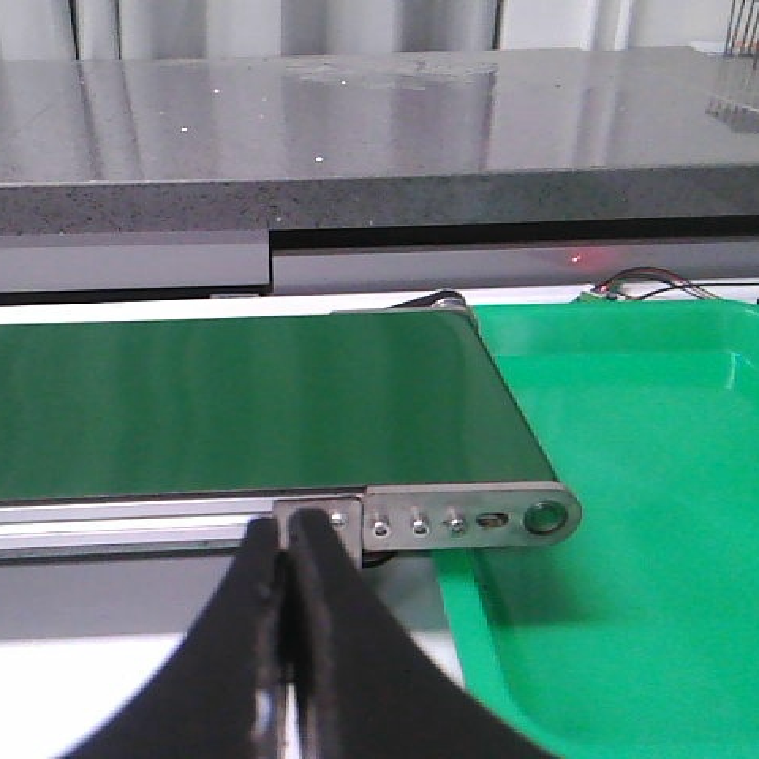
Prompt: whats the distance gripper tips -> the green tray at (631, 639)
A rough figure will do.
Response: Something like 0.25m.

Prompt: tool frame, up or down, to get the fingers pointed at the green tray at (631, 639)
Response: You'd move down.

